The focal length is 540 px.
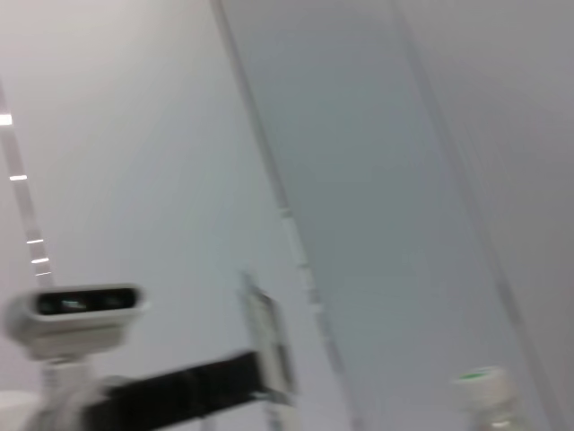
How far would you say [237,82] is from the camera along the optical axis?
1003 mm

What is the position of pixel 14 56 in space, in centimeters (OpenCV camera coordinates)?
(-42.9, -24.8, 84.6)

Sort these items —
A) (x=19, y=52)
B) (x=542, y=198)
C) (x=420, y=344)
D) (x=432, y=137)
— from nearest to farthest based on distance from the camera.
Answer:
(x=542, y=198), (x=432, y=137), (x=420, y=344), (x=19, y=52)

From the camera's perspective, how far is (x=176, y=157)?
913 mm

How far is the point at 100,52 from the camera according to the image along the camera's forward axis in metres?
0.907

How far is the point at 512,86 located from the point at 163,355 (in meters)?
0.602

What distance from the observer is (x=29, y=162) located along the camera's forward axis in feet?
2.667

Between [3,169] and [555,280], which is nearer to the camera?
[555,280]

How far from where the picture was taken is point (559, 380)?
1.887ft

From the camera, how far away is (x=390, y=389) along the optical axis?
2.744 ft

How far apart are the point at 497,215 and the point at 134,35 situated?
0.678 m

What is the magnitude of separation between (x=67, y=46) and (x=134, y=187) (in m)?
0.255

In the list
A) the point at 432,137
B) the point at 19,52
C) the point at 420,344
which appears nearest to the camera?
the point at 432,137

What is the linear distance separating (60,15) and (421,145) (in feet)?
2.070

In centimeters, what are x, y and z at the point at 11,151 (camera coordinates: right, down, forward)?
(-41.3, -9.6, 80.5)

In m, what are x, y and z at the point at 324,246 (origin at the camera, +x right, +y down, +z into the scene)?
(0.052, 0.050, 0.907)

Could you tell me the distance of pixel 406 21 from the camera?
649 millimetres

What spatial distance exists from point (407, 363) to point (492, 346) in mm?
170

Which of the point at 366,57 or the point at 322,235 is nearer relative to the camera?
the point at 366,57

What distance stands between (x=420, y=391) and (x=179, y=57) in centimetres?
68.1

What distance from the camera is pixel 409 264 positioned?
73.5 centimetres

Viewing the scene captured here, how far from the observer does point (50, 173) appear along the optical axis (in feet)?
2.696
